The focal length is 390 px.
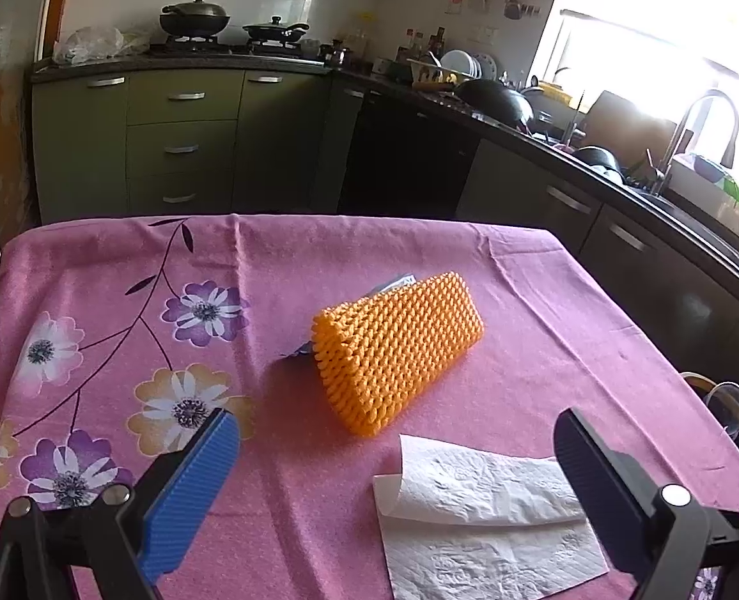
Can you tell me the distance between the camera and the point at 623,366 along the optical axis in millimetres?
318

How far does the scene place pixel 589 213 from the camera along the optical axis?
0.78 metres

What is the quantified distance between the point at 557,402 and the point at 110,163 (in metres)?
1.60

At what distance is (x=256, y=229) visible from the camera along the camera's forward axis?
1.049 ft

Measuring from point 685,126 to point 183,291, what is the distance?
143.6 centimetres

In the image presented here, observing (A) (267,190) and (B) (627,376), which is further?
(A) (267,190)

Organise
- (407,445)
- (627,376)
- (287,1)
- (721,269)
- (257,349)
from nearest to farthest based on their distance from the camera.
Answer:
(407,445) < (257,349) < (627,376) < (721,269) < (287,1)

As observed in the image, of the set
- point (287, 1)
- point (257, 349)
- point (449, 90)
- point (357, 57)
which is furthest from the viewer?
point (357, 57)

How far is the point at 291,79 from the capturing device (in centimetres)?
142.6

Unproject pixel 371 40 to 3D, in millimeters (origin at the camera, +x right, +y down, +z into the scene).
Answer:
(-11, -1471, 1882)

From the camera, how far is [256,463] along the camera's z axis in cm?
18.1

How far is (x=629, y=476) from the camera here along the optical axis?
6.8 centimetres

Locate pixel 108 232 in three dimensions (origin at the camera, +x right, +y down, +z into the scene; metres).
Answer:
(-0.215, -0.055, 0.268)

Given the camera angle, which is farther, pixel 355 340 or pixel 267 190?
pixel 267 190

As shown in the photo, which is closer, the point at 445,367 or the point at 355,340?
the point at 355,340

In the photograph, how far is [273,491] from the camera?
17.1 cm

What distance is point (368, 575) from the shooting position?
0.478 ft

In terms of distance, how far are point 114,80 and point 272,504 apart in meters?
1.51

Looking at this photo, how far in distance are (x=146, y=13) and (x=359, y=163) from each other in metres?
1.27

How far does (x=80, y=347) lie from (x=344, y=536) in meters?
0.20

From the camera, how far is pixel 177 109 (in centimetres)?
124.6

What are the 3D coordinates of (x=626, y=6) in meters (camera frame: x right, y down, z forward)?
(0.961, -1.150, 0.942)

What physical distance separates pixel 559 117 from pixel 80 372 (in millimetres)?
1540
